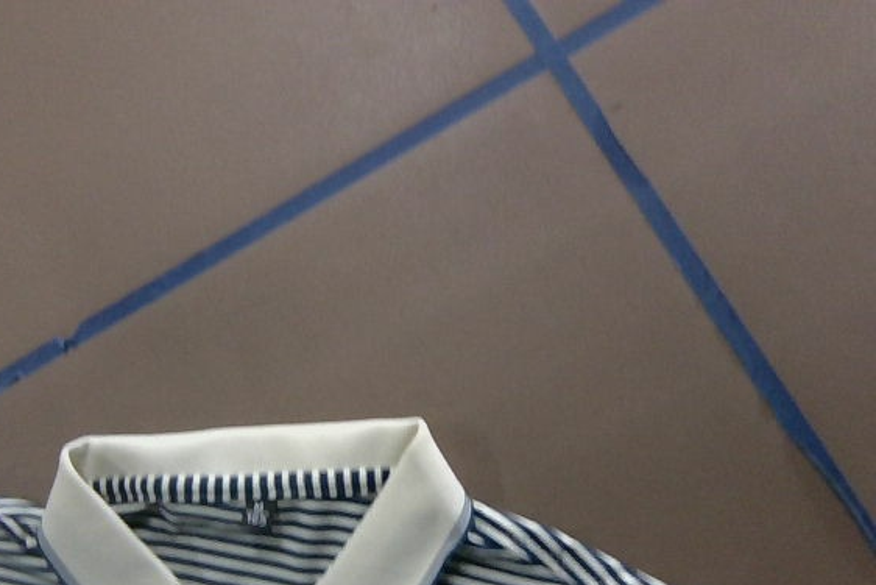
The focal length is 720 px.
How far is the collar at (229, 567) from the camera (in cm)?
31.7
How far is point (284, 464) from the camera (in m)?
0.309
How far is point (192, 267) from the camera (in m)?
0.345
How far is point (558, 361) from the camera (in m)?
0.308
